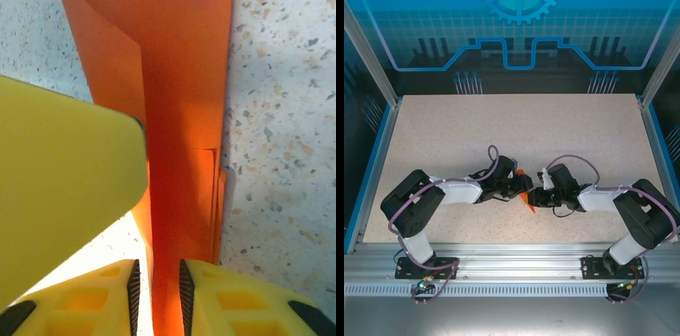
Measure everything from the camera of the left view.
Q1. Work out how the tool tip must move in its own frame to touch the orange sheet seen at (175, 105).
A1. Right: 0.6 cm, up: 4.9 cm and forward: 3.3 cm

